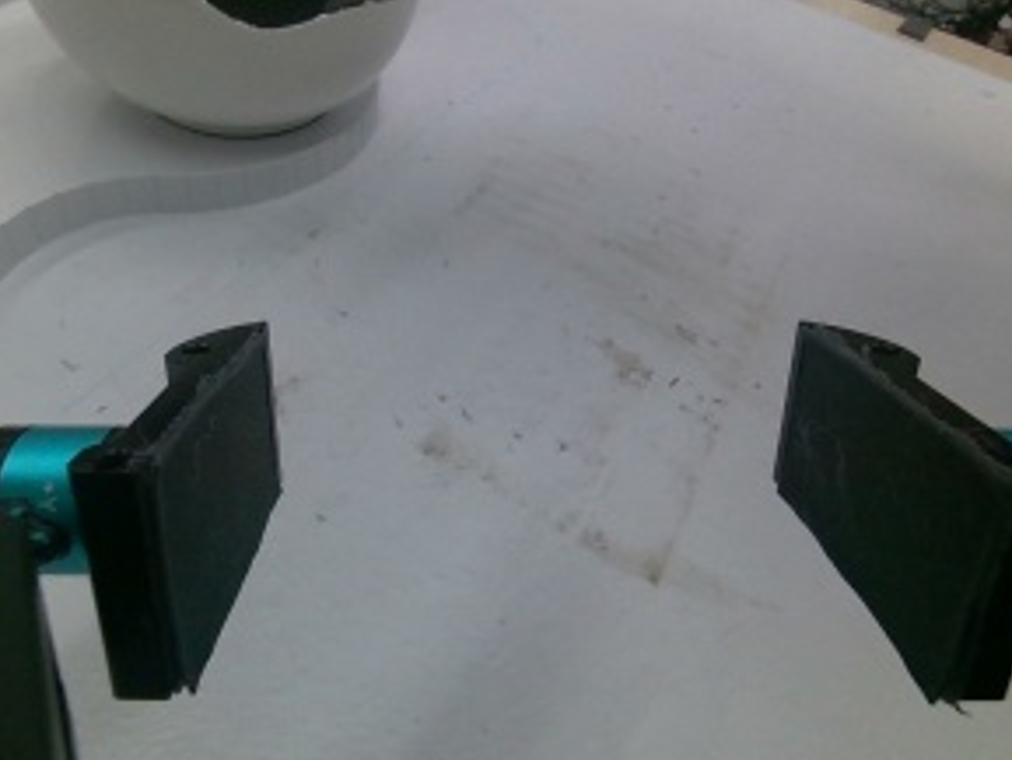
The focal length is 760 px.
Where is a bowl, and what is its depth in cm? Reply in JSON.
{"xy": [236, 36], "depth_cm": 22.8}
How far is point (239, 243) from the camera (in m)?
0.265
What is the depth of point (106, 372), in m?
0.218
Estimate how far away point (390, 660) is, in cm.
17.7
